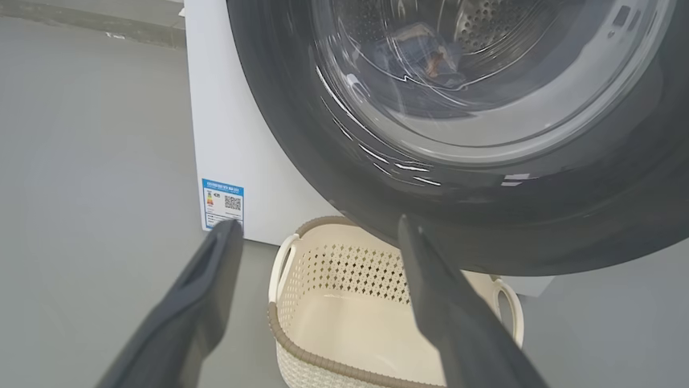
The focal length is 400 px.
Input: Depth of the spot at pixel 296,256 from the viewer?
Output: roughly 52.1cm
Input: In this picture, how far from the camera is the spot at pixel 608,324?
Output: roughly 65.7cm
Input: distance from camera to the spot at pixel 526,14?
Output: roughly 40.2cm
